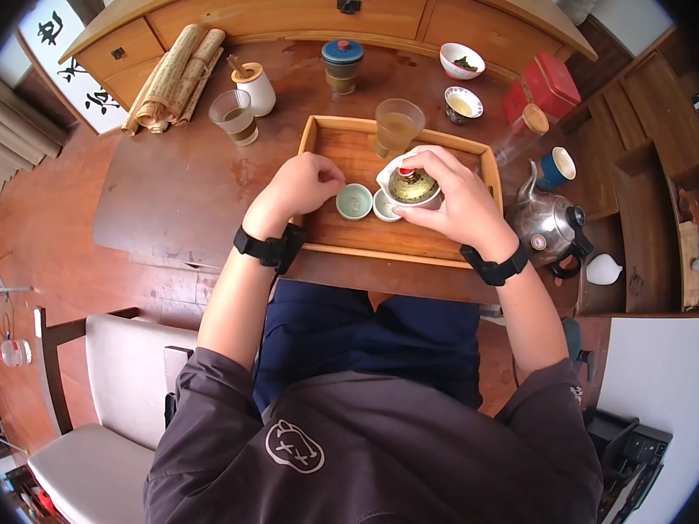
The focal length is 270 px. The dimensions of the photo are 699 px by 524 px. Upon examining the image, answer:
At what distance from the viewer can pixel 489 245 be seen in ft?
0.928

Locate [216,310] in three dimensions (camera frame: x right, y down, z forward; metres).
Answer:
(-0.166, 0.059, 0.303)

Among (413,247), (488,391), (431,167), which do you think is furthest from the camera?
(488,391)

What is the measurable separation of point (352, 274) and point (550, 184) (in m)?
0.478

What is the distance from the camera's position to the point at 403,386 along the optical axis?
0.363 metres

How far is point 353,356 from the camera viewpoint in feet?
1.504

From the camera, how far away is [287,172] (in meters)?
0.317

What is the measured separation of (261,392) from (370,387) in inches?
9.29

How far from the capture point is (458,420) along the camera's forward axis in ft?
0.938

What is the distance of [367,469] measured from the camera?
0.210m

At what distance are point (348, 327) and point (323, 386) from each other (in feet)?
0.431

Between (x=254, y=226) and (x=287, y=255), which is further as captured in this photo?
(x=287, y=255)

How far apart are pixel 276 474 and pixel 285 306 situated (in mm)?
356

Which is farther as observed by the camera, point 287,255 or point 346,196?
point 346,196

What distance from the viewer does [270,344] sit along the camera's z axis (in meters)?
0.495

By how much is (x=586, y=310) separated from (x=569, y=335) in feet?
2.009

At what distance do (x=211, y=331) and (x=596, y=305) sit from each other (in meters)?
1.991

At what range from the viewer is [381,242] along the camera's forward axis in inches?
17.23

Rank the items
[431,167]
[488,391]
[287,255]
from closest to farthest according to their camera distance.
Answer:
[431,167] → [287,255] → [488,391]

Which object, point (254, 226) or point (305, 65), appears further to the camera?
point (305, 65)

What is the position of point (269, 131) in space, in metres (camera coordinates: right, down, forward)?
(-0.156, -0.258, 0.467)

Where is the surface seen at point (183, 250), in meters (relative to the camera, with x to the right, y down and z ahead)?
(-0.304, -0.023, 0.423)

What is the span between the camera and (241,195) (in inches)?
17.71
